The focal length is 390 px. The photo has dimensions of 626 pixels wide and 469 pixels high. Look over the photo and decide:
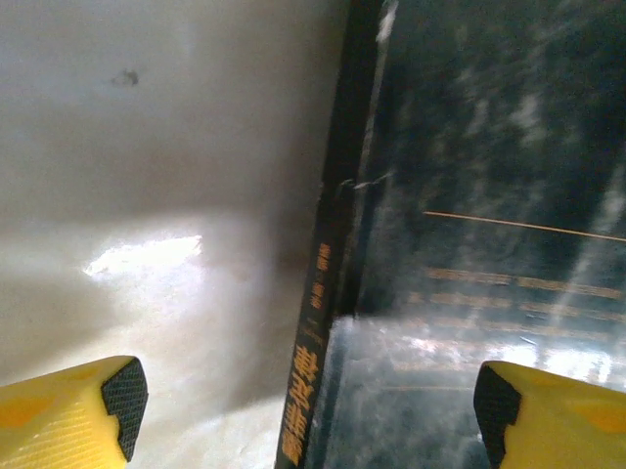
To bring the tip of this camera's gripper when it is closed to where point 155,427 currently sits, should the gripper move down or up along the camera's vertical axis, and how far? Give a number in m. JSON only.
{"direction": "down", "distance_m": 0.029}

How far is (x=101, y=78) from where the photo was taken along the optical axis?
0.084m

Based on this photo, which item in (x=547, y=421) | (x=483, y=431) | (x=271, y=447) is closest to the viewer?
(x=547, y=421)

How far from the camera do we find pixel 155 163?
9.7cm

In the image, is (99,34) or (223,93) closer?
(99,34)

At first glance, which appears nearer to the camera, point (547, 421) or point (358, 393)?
point (547, 421)

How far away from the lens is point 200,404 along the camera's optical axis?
0.442 ft

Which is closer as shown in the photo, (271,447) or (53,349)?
(53,349)

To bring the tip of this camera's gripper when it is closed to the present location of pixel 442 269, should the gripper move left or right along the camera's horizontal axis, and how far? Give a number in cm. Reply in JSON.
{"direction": "right", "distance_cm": 3.5}

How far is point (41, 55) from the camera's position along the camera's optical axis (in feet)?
0.250

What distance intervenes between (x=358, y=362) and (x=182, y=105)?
0.266 ft

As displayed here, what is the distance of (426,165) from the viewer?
0.095 meters

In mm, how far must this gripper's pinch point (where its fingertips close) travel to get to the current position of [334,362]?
10

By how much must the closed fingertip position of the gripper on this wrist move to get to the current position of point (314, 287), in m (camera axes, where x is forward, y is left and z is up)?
(0.011, -0.001, 0.021)

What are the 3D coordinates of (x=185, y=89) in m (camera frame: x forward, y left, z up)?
(0.095, 0.030, 0.037)

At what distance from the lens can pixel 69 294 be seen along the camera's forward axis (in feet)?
0.313

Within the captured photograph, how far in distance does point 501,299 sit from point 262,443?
11.6 cm

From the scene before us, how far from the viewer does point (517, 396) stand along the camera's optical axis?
0.076 meters

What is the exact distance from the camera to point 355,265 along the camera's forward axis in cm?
9.6

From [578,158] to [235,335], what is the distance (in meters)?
0.117

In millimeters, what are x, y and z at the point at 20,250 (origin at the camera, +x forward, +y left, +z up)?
(86, 65, -3)

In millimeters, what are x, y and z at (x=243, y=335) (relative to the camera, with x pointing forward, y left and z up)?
(135, 22, -34)

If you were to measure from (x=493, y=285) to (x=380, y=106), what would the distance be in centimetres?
5.9

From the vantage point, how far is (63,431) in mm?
66

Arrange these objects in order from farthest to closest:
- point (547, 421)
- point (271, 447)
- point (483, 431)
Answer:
point (271, 447) → point (483, 431) → point (547, 421)

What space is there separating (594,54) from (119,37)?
11.6 centimetres

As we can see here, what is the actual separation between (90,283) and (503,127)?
0.113 metres
